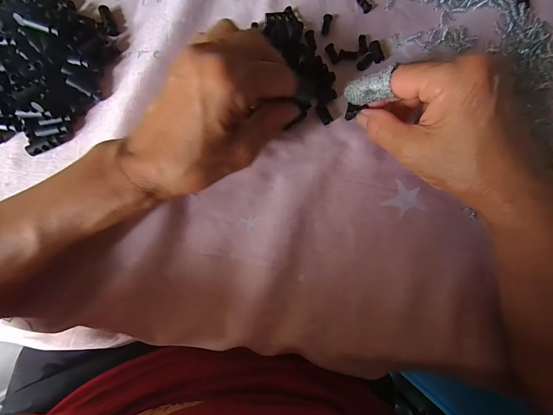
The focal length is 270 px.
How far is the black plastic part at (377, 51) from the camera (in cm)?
24.9
